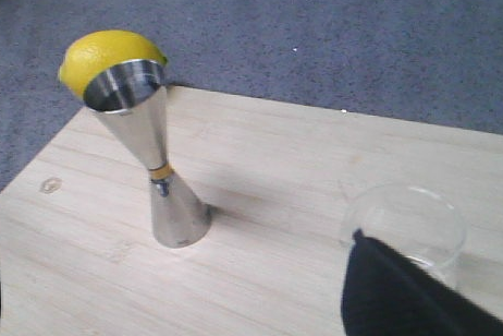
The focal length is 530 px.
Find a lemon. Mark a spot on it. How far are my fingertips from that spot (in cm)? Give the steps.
Where the fingertips would meet: at (182, 277), depth ≈ 11.7 cm
Lemon: at (96, 51), depth ≈ 43.2 cm
Forward = object depth − fingertip depth = 43.2 − 11.7 = 31.5 cm
Right of the fingertips ≈ -6.8 cm
Down from the fingertips ≈ -9.7 cm
Total distance = √(forward² + right² + down²) = √(31.5² + (-6.8)² + (-9.7)²) = 33.7 cm
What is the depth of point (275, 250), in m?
0.318
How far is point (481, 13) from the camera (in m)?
0.468
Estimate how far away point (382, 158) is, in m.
0.350
